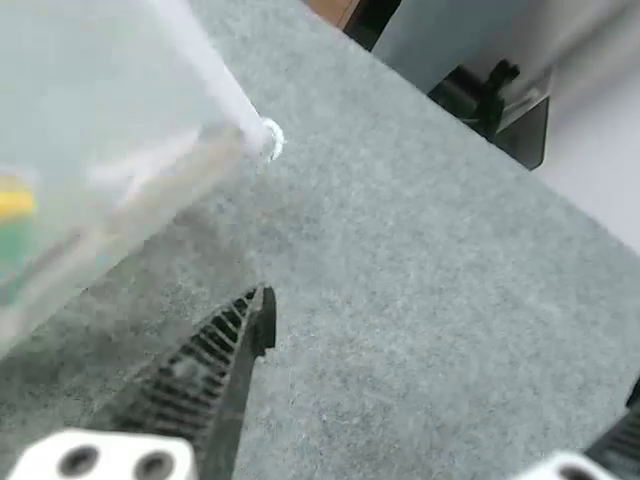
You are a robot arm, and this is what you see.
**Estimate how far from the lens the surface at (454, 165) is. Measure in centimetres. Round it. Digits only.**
41

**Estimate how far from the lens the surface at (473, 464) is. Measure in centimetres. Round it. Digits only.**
30

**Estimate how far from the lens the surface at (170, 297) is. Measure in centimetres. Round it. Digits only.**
27

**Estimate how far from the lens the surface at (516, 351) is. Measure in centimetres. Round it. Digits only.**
34

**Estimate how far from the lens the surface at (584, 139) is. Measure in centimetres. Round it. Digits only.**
98

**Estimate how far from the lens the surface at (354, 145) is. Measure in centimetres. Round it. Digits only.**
38

